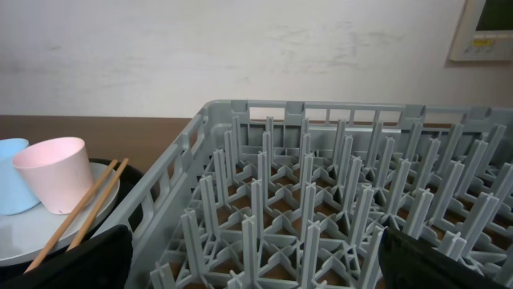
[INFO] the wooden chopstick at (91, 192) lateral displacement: Left 218 mm
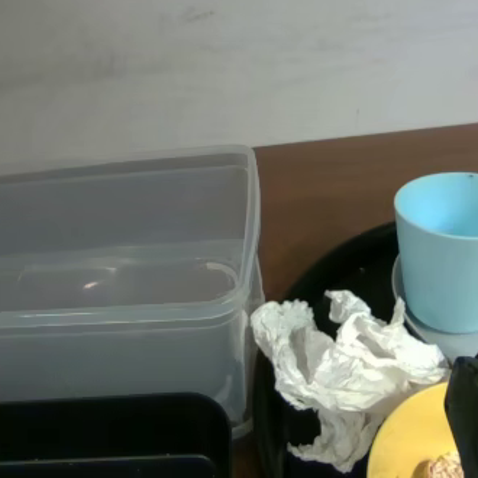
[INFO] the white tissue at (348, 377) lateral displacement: Right 65 mm
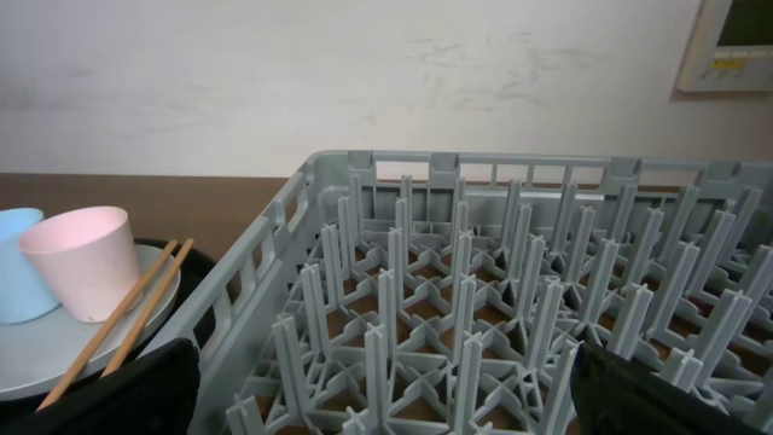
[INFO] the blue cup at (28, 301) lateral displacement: Left 313 mm
